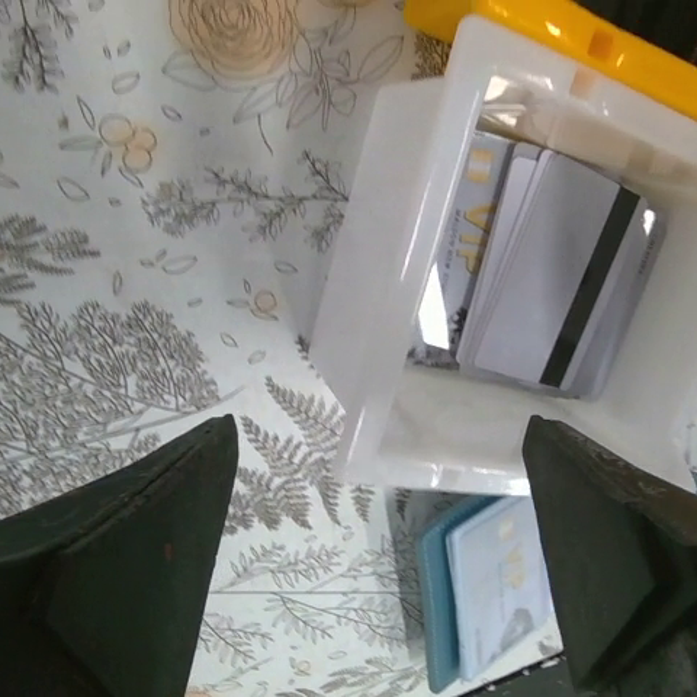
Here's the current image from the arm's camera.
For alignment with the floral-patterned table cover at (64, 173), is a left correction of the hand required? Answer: yes
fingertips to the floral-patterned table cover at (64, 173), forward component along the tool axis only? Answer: 0.082 meters
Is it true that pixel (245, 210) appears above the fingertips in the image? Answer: yes
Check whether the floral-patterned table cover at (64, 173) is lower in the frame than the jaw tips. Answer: no
